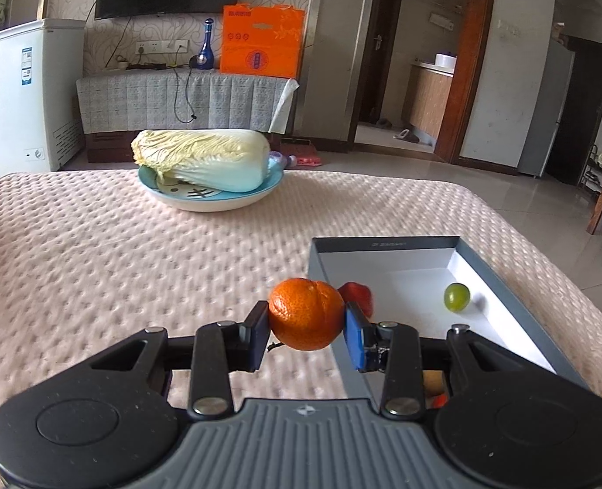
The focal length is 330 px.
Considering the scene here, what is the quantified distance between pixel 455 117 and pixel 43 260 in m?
2.763

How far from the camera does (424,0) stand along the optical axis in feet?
8.459

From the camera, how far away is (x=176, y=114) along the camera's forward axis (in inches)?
59.75

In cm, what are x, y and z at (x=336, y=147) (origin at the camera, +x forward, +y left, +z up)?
(217.9, -24.8, 67.2)

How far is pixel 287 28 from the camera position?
4.384ft

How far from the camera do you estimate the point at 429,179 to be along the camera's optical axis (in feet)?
6.946

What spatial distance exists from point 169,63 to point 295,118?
2.984ft

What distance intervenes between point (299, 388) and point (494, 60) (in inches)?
110.73

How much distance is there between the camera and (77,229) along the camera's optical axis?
1.041 feet

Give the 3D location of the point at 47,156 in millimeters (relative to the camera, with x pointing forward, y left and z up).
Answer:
(1267, 1325, 439)

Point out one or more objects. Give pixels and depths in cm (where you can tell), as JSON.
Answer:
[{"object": "grey box", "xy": [522, 309], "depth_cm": 23.5}, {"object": "white freezer", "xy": [12, 104]}, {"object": "blue plate", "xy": [213, 197]}, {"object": "orange mandarin", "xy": [306, 314], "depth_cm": 13.2}, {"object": "napa cabbage", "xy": [202, 158], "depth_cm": 38.7}, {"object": "pink quilted cover", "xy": [112, 265], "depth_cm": 28.2}]

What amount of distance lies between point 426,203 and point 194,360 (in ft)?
1.624

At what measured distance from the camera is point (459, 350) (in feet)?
0.267

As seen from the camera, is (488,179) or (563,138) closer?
(488,179)

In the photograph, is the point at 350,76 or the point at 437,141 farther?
the point at 437,141

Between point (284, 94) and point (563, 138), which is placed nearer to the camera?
point (284, 94)

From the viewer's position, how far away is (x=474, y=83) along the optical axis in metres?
2.059

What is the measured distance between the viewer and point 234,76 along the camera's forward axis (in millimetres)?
1454
